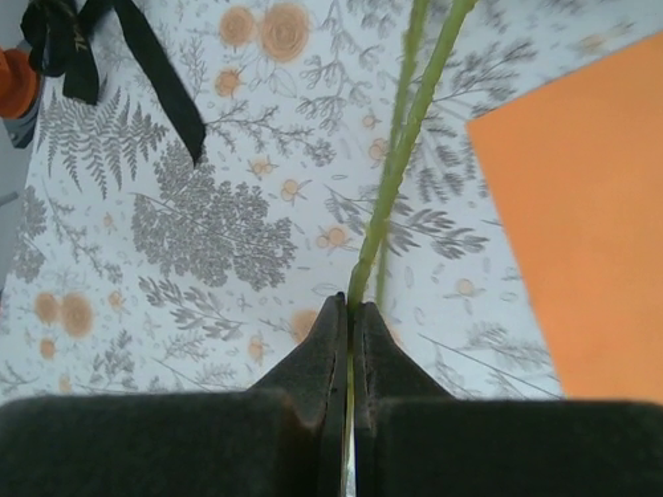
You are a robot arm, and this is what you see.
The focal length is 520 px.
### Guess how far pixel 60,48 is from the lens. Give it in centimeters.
42.9 cm.

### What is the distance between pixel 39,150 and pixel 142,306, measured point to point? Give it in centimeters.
18.2 cm.

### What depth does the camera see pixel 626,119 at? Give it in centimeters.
25.8 cm.

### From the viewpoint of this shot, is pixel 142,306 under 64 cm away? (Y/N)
Y.

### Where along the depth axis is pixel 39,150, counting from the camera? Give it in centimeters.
48.3 cm.

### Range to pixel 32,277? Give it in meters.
0.500 m.

